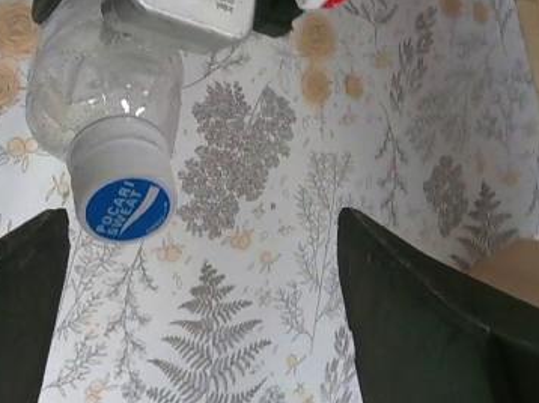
### Would a person facing the camera need to reach to their right to get the cap located at [118, 160]?
Yes.

### Ranking the objects by how close they appear to the image's bottom edge, closest first, does the bottle located at [104, 84] rank above the cap located at [118, 160]?
No.

